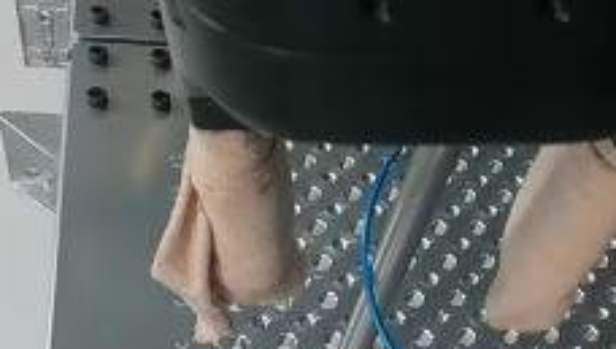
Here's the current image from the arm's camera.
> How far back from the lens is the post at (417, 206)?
about 9.3 inches
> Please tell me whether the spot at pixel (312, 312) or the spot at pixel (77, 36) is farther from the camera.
the spot at pixel (77, 36)
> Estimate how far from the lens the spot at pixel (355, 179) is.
about 15.9 inches
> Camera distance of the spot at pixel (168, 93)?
about 16.4 inches
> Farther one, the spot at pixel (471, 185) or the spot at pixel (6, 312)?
the spot at pixel (471, 185)
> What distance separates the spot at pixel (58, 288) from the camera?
about 13.5 inches
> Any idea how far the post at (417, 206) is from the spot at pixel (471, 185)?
about 7.4 inches
